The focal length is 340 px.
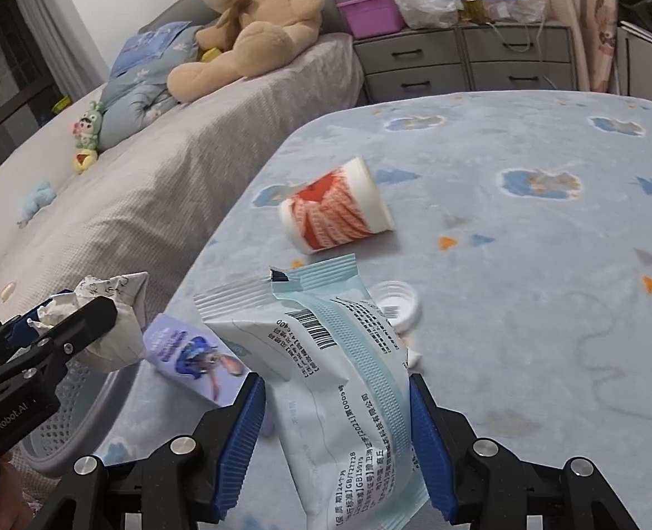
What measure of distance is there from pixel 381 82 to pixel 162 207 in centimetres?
117.7

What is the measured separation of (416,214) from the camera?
0.302 meters

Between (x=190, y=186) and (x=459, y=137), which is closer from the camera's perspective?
(x=459, y=137)

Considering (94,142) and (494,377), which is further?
(94,142)

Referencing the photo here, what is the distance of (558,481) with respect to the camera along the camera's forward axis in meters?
0.057

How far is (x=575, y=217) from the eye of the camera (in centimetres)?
23.2

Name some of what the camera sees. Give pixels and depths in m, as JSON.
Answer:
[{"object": "pale blue-and-white wrapper", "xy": [334, 401], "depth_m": 0.101}, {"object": "cloud-patterned blue worktop", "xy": [557, 256], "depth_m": 0.214}]

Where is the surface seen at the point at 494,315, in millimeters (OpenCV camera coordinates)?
(110, 31, 203)

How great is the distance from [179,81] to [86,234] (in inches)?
35.64

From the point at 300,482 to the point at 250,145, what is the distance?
2.722ft

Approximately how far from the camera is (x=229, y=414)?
8.7 centimetres

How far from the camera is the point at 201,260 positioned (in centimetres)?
37.6

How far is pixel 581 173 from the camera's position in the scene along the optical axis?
0.267m

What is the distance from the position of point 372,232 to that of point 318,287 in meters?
0.158

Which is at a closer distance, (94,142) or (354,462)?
(354,462)

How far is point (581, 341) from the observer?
6.46 inches

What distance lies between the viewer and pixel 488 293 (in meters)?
0.217

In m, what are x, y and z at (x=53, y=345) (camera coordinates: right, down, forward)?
(-0.127, 0.033, 0.117)
